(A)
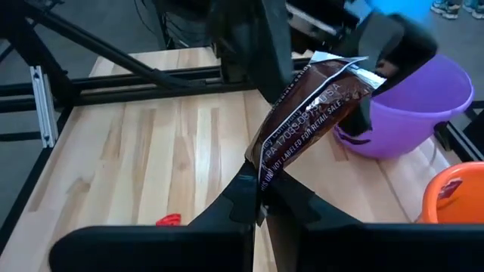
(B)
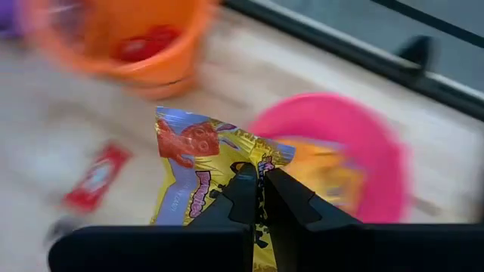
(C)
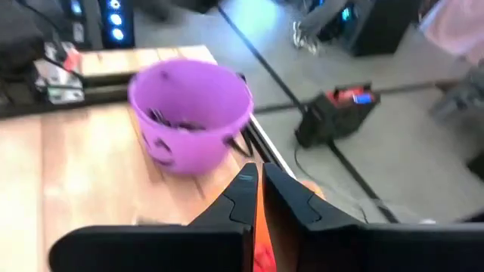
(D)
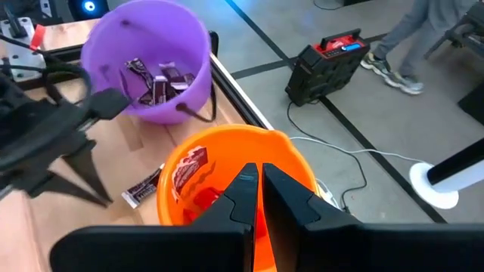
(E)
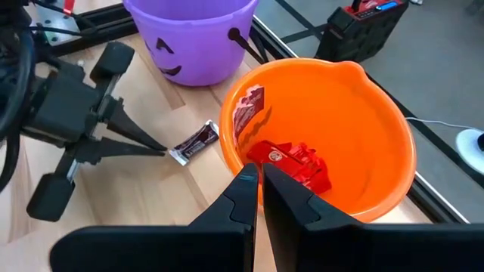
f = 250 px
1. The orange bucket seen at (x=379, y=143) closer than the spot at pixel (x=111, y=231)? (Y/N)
N
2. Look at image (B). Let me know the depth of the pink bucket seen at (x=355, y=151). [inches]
The pink bucket seen at (x=355, y=151) sits about 10.0 inches away.
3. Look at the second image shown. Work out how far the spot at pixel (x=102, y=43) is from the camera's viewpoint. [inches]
The depth is 12.0 inches.
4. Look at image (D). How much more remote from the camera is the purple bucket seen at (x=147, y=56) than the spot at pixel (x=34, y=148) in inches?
The gap is 10.3 inches.
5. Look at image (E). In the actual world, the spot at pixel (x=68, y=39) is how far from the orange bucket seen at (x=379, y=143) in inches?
Roughly 19.4 inches.
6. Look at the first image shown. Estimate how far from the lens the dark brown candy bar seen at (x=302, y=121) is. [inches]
Its depth is about 3.4 inches.
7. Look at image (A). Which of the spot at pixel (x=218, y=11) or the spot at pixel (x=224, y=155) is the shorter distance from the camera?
The spot at pixel (x=218, y=11), by the look of it.
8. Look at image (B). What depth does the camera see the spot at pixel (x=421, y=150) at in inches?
12.9 inches from the camera.
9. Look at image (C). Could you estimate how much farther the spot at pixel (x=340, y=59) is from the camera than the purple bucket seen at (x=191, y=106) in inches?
Just about 93.3 inches.
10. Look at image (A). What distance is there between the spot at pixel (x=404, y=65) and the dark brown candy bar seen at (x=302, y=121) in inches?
Estimated: 5.3 inches.
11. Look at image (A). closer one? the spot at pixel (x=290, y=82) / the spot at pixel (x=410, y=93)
The spot at pixel (x=290, y=82) is closer to the camera.
